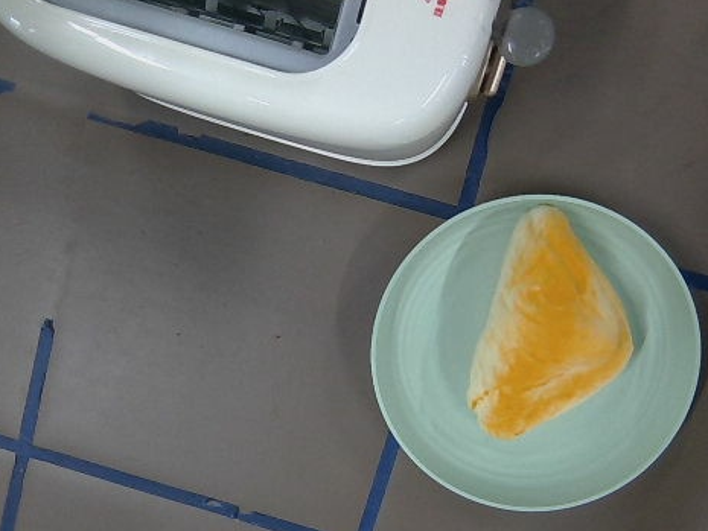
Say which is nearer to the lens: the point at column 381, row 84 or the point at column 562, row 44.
the point at column 381, row 84
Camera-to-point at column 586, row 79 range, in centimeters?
approximately 42.8 cm
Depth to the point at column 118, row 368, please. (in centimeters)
approximately 47.6 cm
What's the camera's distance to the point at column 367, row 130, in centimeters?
approximately 29.4 cm
